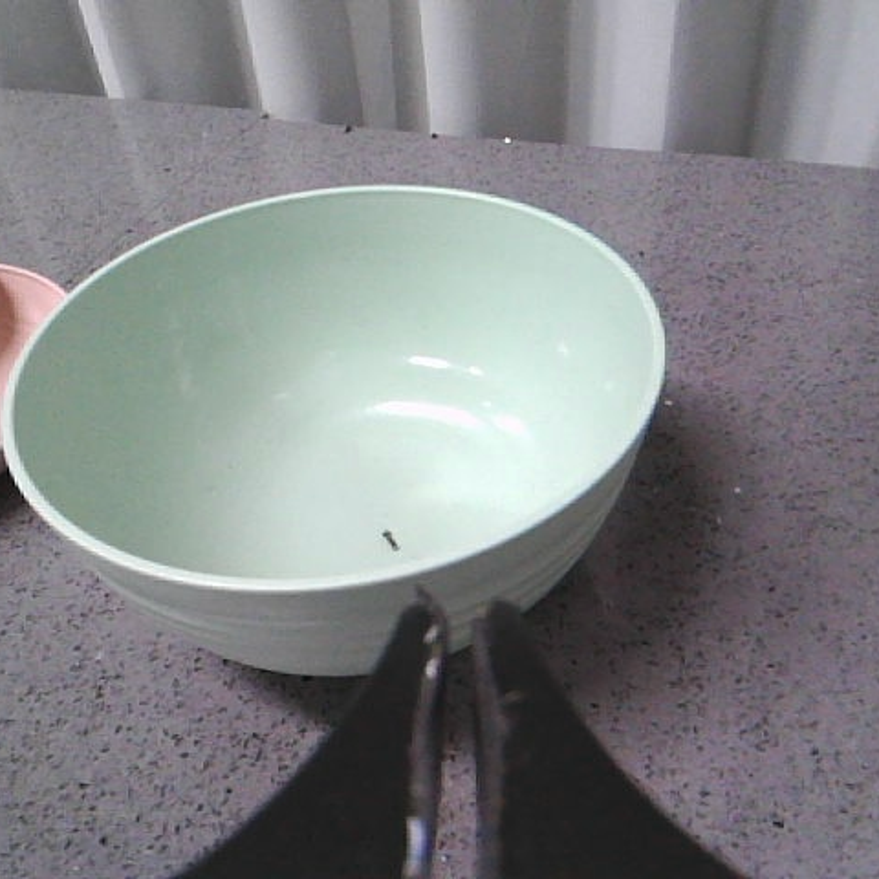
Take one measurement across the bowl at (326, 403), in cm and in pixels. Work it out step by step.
True size ≈ 17.4 cm
Edge pixels: (36, 509), (663, 343)
Size in the image = √((663 − 36)² + (509 − 343)²) = 649 px
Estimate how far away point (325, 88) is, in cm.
65.9
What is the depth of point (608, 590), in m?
0.31
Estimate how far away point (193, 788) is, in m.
0.27
